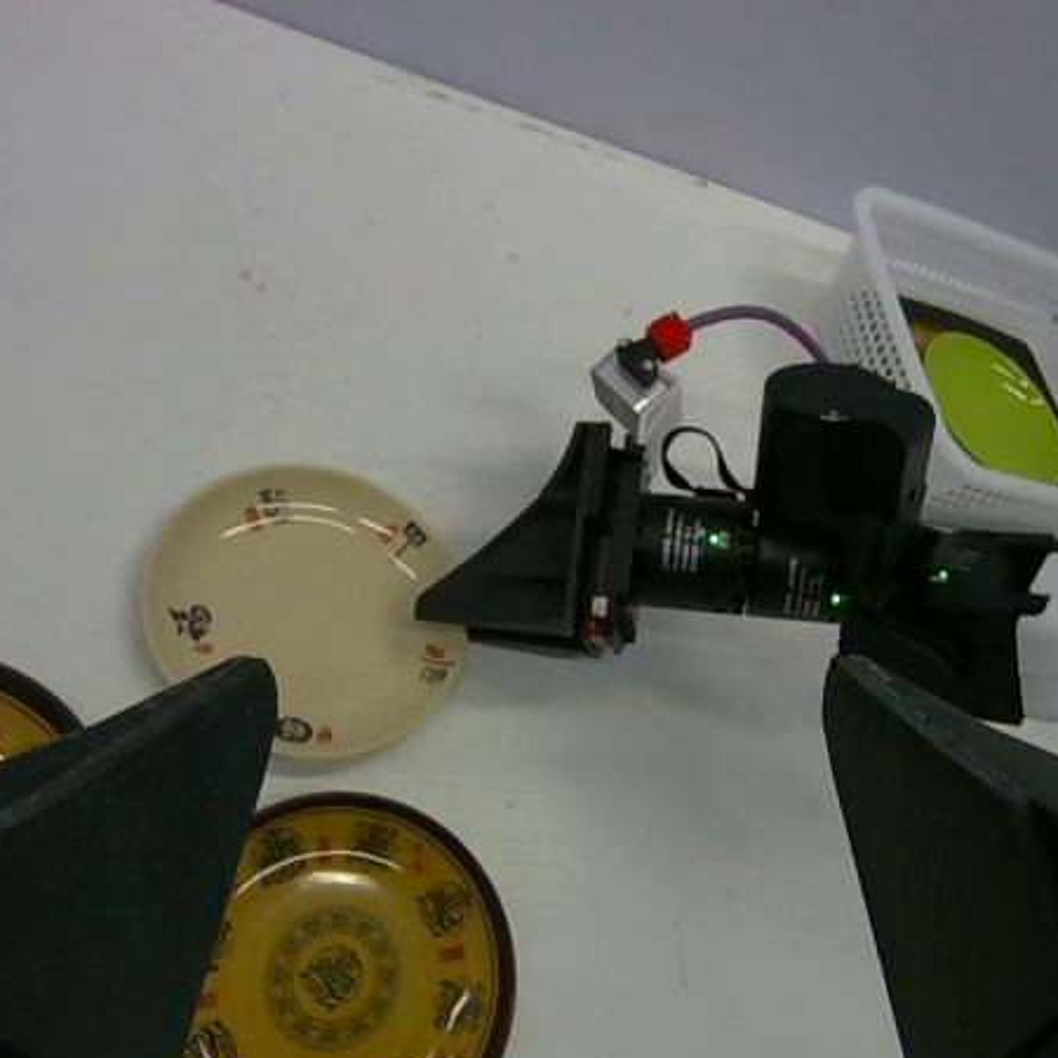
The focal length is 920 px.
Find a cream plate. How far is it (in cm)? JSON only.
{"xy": [297, 565], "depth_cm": 44.4}
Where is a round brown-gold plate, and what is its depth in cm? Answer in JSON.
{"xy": [353, 1009], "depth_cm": 36.9}
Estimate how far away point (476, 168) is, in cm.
64.2
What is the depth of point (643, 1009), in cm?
42.5
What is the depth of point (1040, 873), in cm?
8.0
